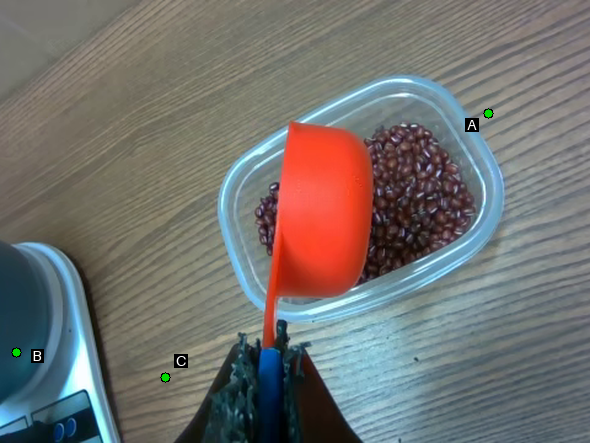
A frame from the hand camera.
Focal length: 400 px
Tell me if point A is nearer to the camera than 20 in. yes
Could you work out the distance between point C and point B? 4.5 in
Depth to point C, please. 13.0 in
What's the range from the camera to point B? 11.5 in
